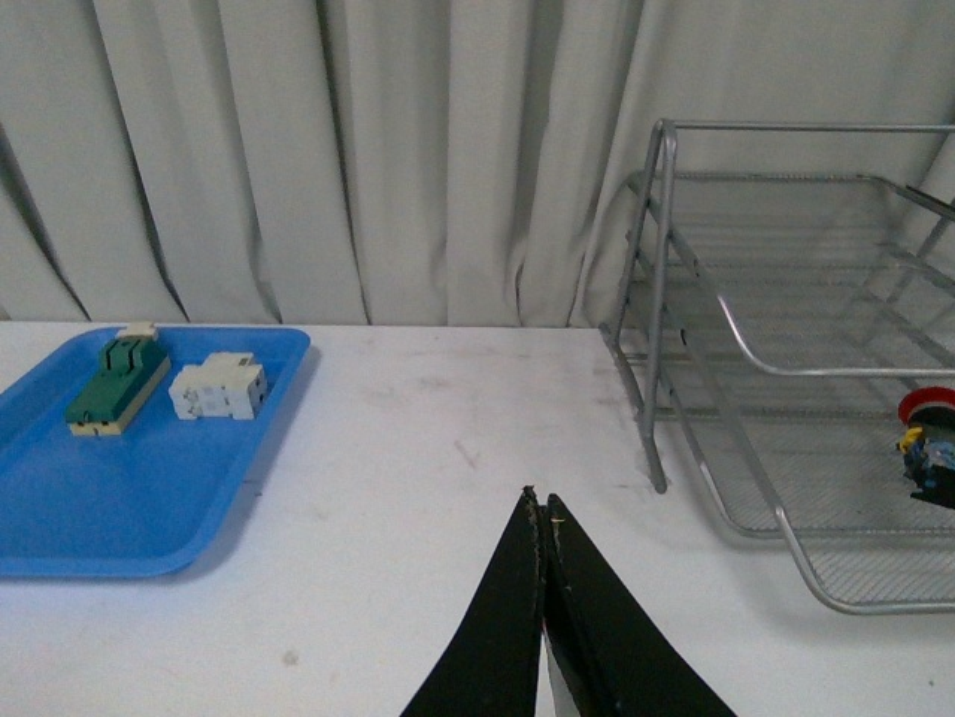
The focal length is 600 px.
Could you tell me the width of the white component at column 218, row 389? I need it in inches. 3.2 inches.
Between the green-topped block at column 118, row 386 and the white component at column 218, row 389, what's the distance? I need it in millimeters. 101 millimeters.
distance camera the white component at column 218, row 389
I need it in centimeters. 53.5 centimeters.
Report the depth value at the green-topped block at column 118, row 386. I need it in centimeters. 54.9 centimeters.
